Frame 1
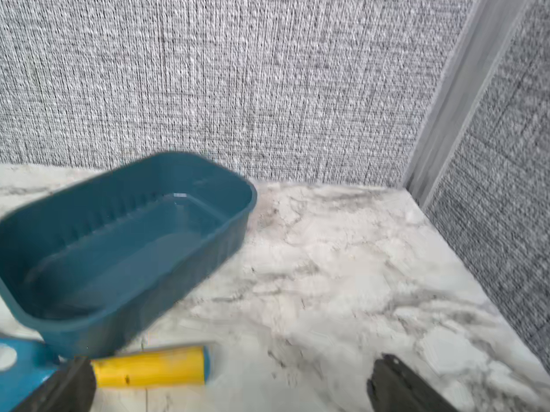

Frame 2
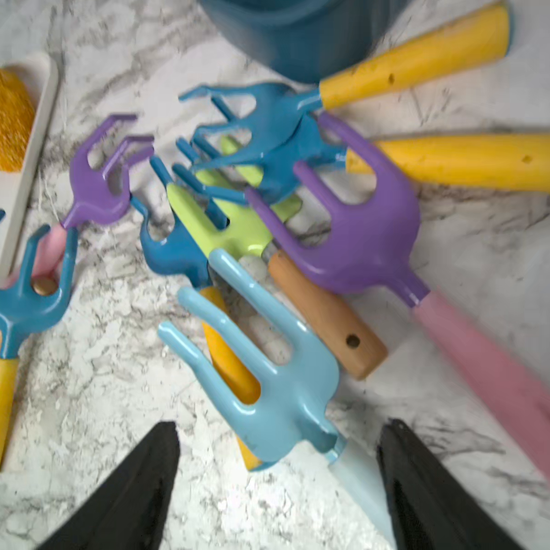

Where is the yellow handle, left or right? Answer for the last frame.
right
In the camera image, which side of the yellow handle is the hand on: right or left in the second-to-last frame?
right
